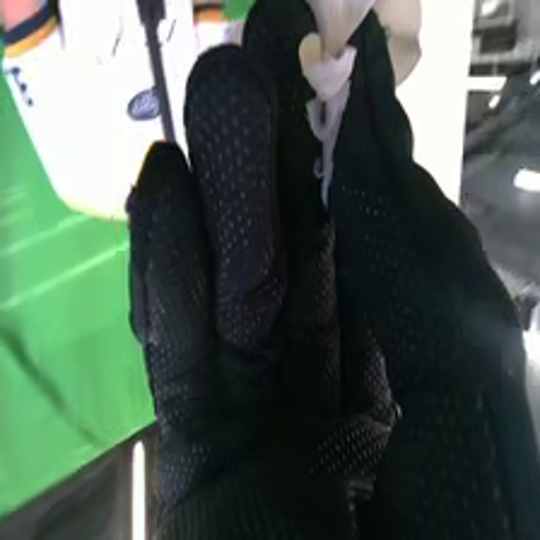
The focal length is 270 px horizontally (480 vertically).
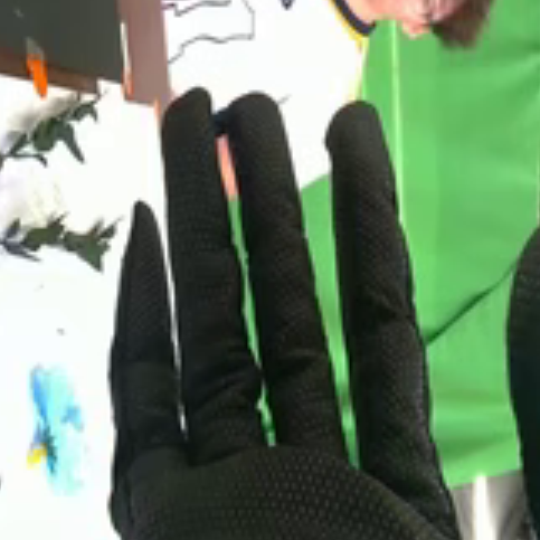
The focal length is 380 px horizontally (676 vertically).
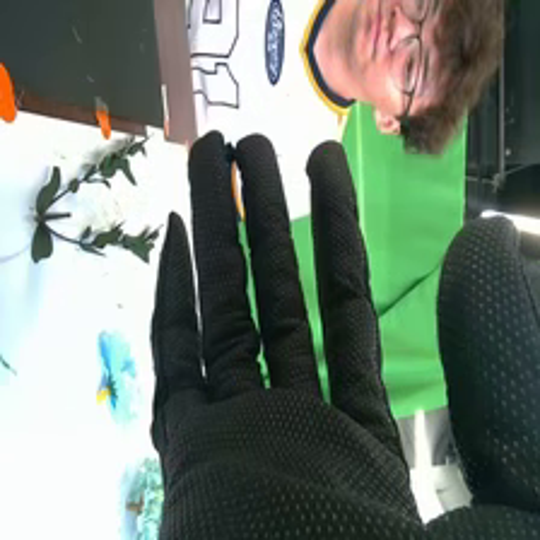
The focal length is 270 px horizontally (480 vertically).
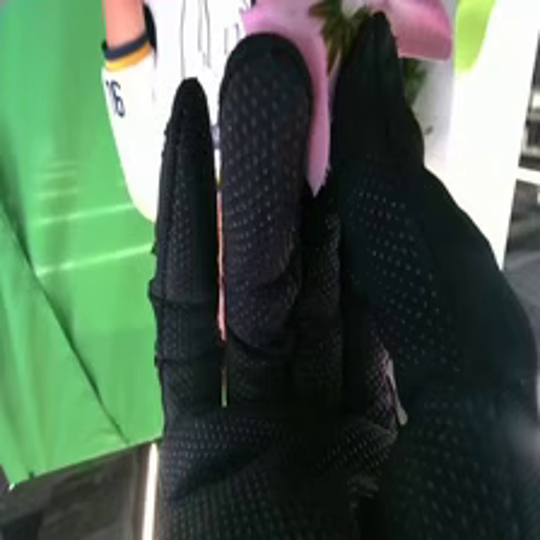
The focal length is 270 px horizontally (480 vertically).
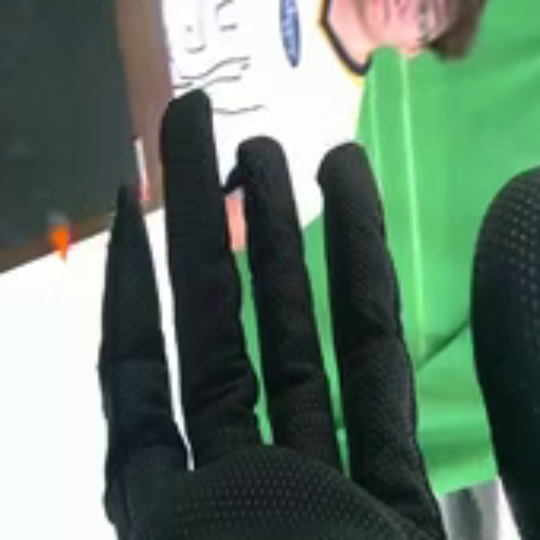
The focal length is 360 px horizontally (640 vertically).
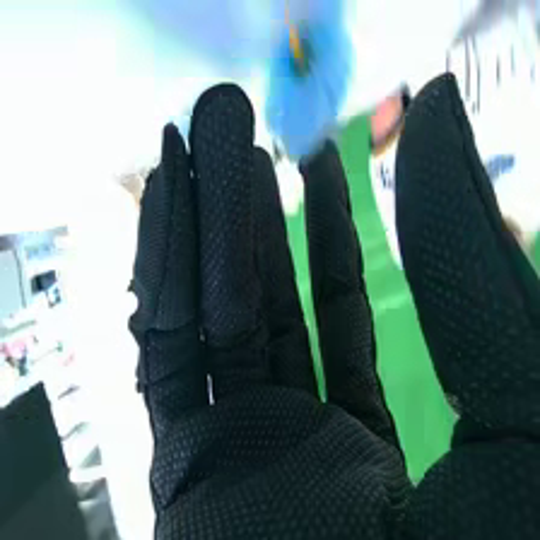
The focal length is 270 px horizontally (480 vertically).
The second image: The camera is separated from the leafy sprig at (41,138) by 0.23 m.
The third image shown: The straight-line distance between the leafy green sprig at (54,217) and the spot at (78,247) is 0.02 m.
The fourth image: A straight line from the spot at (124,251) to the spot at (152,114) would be 0.78 m long.
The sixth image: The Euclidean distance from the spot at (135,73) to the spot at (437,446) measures 1.61 m.
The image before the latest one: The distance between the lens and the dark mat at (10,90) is 0.20 m.
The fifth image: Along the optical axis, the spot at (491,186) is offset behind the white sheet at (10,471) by 1.22 m.
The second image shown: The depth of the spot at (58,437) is 0.21 m.
